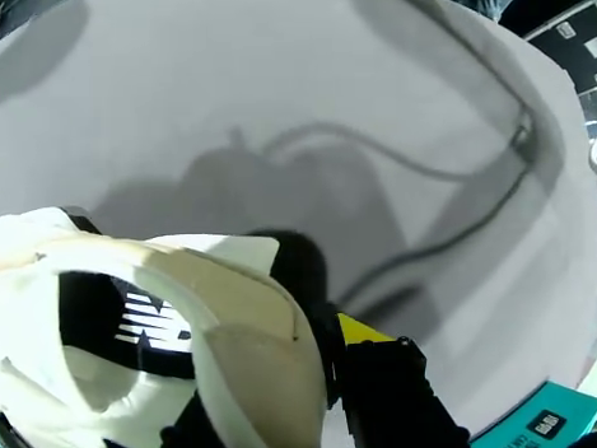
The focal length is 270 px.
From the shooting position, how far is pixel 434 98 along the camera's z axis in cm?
21.6

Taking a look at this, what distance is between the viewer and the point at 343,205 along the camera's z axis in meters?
0.195

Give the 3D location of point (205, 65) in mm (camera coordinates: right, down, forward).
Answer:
(-77, -125, 179)

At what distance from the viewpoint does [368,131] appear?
20.1 centimetres

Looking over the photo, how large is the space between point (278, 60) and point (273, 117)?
54 millimetres

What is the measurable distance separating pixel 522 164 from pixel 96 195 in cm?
43.7

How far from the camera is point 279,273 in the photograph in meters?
0.185

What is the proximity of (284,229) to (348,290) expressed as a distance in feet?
0.213

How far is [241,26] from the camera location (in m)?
0.185

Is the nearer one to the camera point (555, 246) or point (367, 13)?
point (367, 13)

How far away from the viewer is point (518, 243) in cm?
23.2

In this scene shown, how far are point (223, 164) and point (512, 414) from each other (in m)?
0.499

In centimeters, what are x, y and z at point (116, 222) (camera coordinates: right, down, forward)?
(-13.4, -0.1, 16.5)

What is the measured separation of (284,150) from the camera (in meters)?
0.189

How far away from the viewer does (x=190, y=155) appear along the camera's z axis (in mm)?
177

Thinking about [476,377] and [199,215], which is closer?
[199,215]
